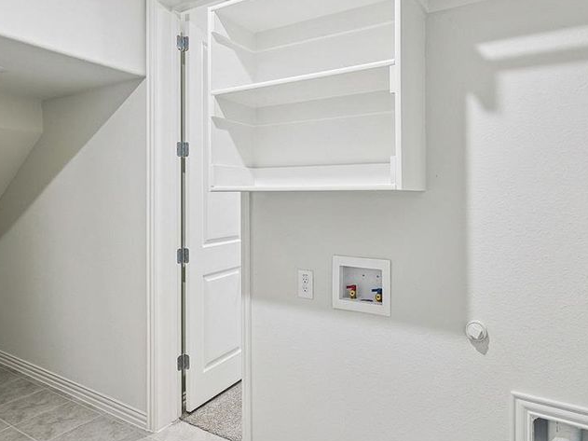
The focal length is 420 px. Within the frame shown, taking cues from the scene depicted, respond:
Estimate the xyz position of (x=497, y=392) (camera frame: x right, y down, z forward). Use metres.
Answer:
(0.65, 0.55, 1.34)

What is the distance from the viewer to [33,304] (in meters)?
3.06

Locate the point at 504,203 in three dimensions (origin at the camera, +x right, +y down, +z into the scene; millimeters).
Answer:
(667, -54, 1296)

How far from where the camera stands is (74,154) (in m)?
2.69

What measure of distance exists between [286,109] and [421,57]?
57 cm

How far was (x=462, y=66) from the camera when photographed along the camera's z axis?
4.39 ft

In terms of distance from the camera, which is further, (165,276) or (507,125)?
(165,276)

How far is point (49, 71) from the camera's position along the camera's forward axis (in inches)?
86.6

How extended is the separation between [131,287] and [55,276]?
0.79 meters

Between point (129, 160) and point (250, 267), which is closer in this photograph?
point (250, 267)

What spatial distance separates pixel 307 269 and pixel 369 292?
10.8 inches

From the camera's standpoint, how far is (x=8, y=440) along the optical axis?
2.36 meters

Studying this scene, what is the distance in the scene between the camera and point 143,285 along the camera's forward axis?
2.36 metres

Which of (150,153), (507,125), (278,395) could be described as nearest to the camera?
(507,125)

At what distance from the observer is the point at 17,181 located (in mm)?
3149

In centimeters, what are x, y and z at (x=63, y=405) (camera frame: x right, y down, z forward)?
(-138, 110, 269)

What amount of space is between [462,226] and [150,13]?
1.92 metres

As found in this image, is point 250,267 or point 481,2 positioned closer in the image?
point 481,2

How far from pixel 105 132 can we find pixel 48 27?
70 cm

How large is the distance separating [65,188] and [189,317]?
1.17 meters

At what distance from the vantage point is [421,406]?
148 centimetres

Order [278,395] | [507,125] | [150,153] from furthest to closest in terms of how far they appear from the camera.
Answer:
[150,153] > [278,395] > [507,125]

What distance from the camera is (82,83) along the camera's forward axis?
2.42 meters
